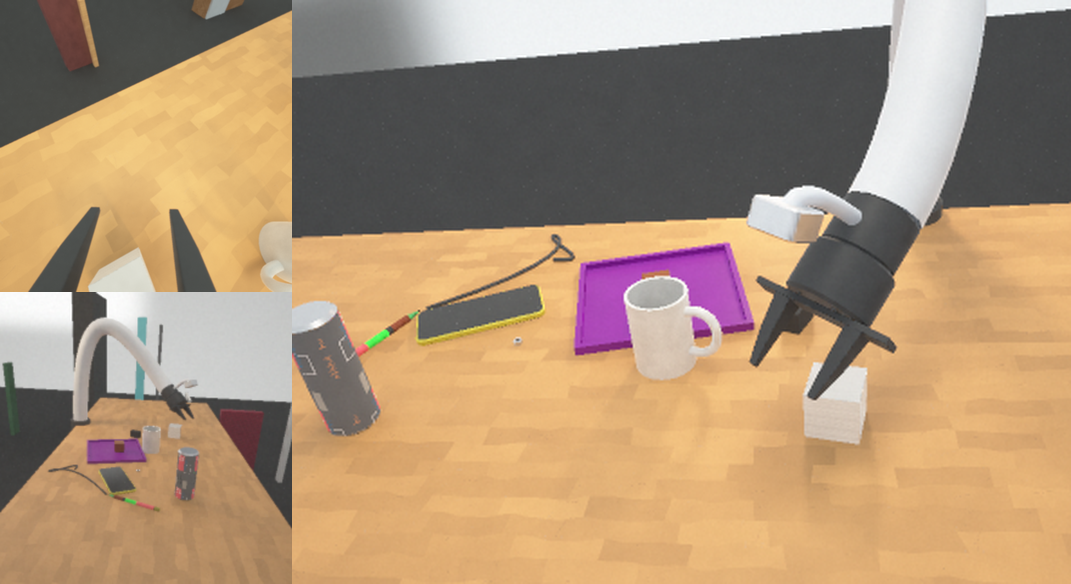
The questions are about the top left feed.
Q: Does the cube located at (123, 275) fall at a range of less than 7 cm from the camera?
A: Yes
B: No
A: B
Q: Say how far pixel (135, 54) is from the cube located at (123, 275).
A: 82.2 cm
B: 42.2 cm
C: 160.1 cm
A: C
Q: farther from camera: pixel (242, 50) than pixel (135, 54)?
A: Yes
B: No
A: B
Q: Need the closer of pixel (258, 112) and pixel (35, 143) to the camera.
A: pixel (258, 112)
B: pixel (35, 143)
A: B
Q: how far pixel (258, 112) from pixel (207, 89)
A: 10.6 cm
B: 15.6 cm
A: A
